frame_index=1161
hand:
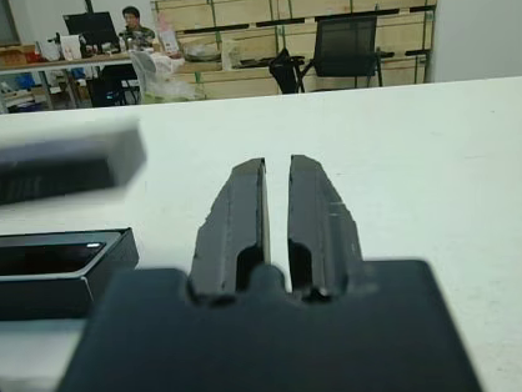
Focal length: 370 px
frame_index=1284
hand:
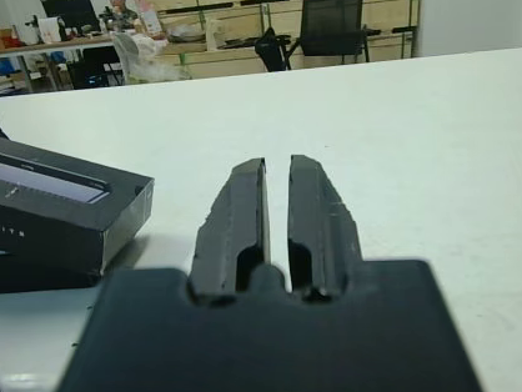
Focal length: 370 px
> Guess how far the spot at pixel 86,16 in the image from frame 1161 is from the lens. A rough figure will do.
approximately 12 ft
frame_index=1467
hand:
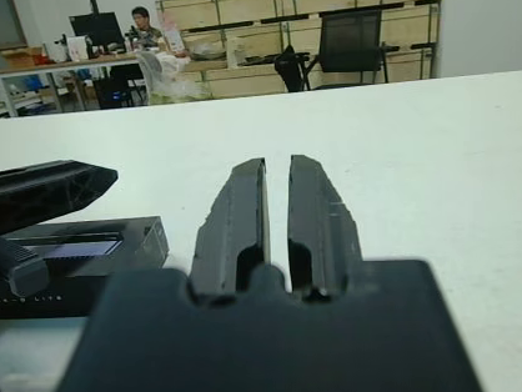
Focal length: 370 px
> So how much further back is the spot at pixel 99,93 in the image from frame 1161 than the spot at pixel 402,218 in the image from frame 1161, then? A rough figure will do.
approximately 12 ft
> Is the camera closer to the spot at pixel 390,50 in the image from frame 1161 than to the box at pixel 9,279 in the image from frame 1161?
no
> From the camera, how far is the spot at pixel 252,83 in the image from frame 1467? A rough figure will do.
approximately 9 ft
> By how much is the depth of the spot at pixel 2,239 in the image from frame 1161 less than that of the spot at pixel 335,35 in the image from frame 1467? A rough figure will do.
7 ft
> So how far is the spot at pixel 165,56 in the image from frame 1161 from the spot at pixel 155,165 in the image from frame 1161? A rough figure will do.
approximately 8 ft
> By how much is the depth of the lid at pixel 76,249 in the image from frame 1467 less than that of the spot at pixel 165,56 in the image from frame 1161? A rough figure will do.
8 ft
